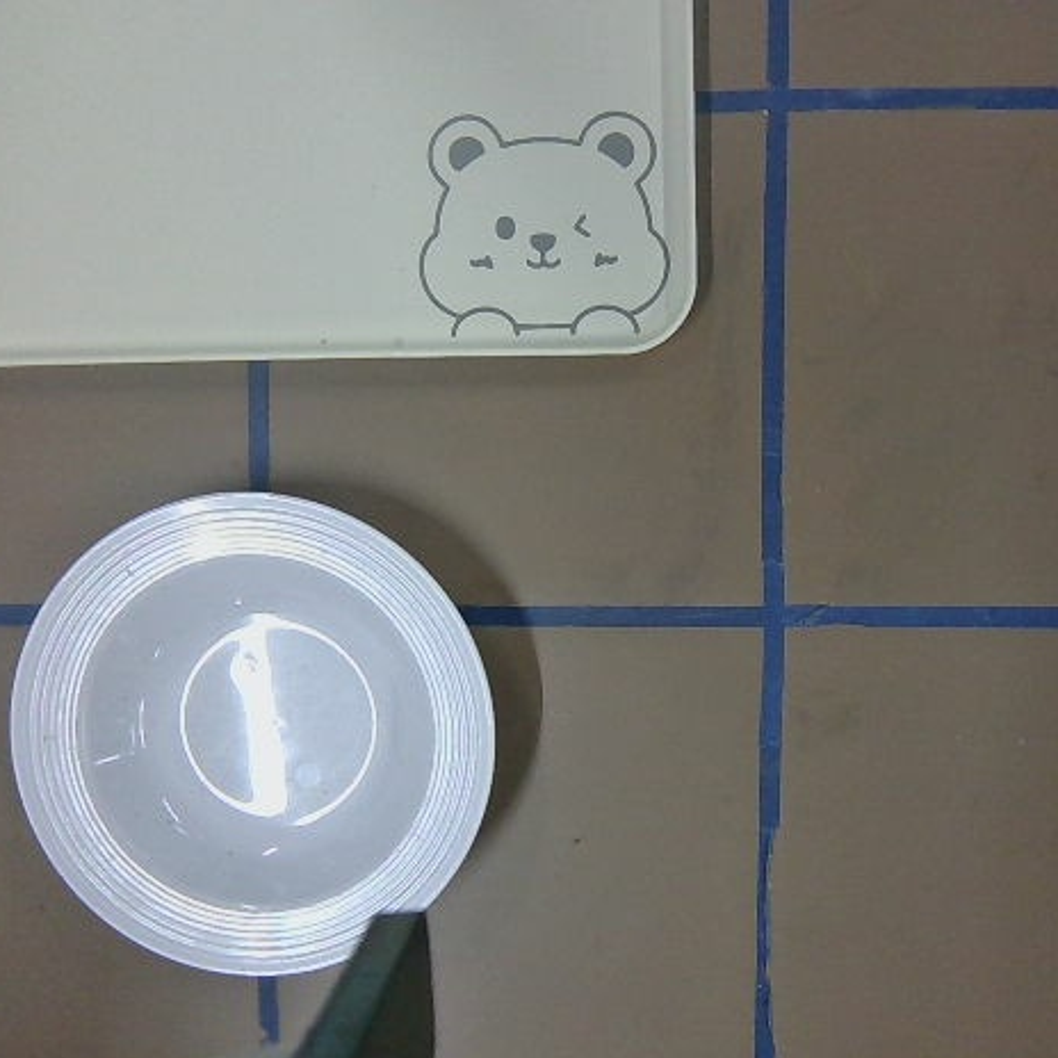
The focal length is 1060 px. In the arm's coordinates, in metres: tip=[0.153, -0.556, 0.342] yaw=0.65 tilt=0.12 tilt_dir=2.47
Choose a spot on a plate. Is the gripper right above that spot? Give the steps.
Plate: at (256, 746)
Spot straight below the gripper: (718, 669)
Offset right in the picture ≈ -0.222 m
Offset up in the picture ≈ -0.032 m
Picture right, in the arm's axes = (cos(yaw), sin(yaw)) = (cos(0.65), sin(0.65)) = (0.796, 0.605)
Picture up, in the arm's axes = (-sin(yaw), cos(yaw)) = (-0.605, 0.796)
Move = offset right * picture right + offset up * picture up = -0.222 * (0.796, 0.605) + (-0.032) * (-0.605, 0.796) = (-0.157, -0.160) m
Target = tip + move = (0.153, -0.556) + (-0.157, -0.160) = (-0.004, -0.716) m
Distance to move = sqrt((-0.157)^2 + (-0.160)^2) = 0.224 m
Lined up (within 0.02 m)? 0.224 >= 0.02, so no
